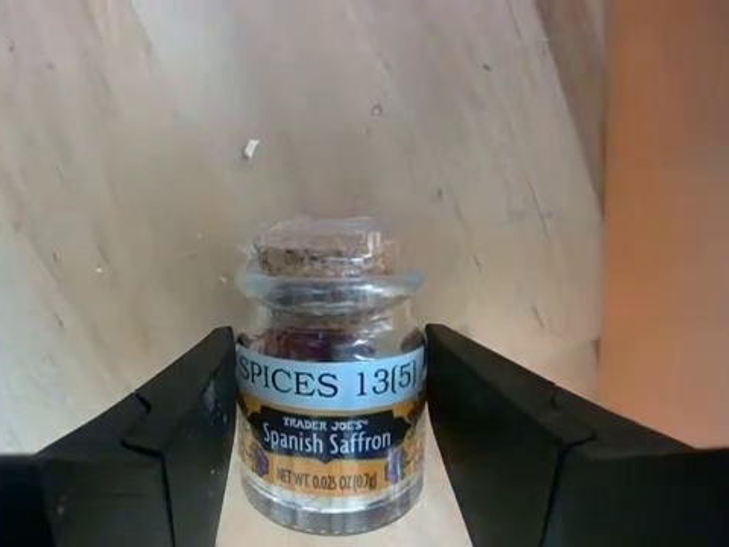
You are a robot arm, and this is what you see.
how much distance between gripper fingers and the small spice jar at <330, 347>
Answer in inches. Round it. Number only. 1
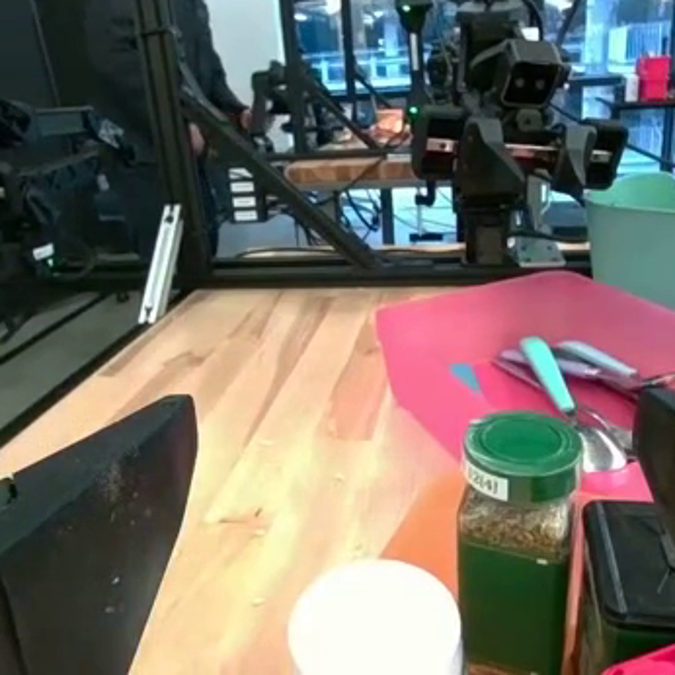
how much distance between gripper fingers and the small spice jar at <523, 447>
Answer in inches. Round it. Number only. 5
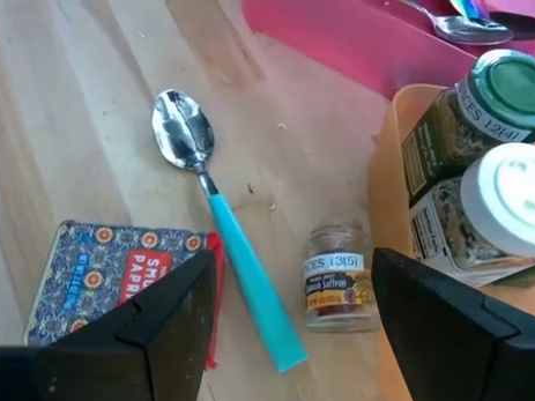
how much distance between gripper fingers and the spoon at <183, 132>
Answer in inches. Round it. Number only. 7
